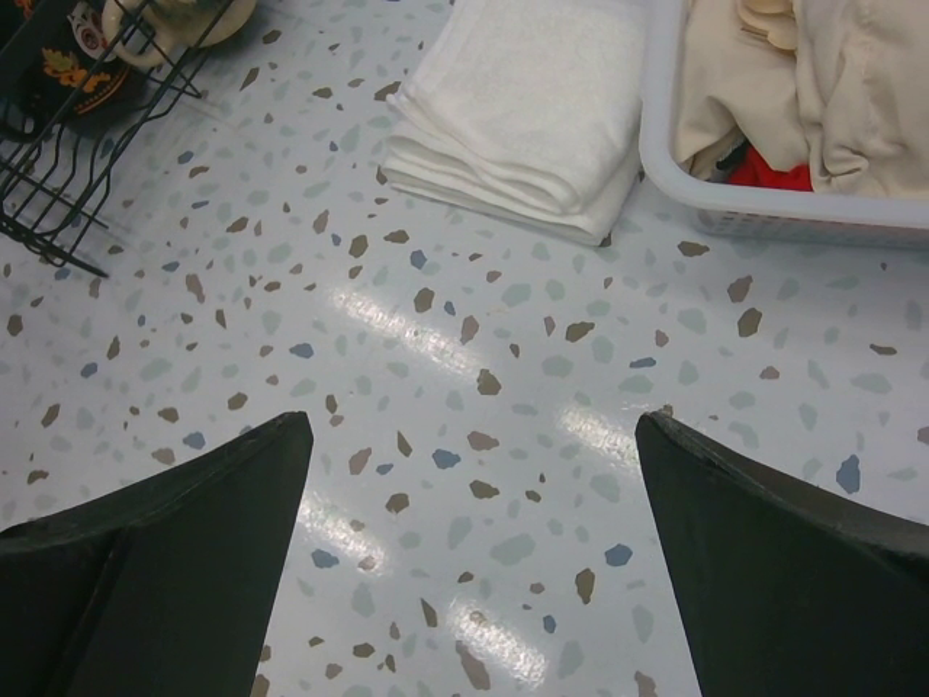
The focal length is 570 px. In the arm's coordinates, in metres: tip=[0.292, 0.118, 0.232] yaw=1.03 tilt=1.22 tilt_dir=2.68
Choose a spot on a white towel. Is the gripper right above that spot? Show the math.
White towel: at (517, 129)
Spot straight below the gripper: (551, 499)
Offset right in the image ≈ -0.010 m
Offset up in the image ≈ 0.244 m
Image right, in the arm's axes = (cos(yaw), sin(yaw)) = (cos(1.03), sin(1.03)) = (0.515, 0.857)
Image up, in the arm's axes = (-sin(yaw), cos(yaw)) = (-0.857, 0.515)
Move = offset right × image right + offset up × image up = -0.010 × (0.515, 0.857) + 0.244 × (-0.857, 0.515) = (-0.214, 0.117) m
Goal = tip + move = (0.292, 0.118) + (-0.214, 0.117) = (0.078, 0.235) m
Length of the move = √((-0.214)² + 0.117²) = 0.244 m
Lined up (within 0.02 m)? 0.244 ≥ 0.02, so no
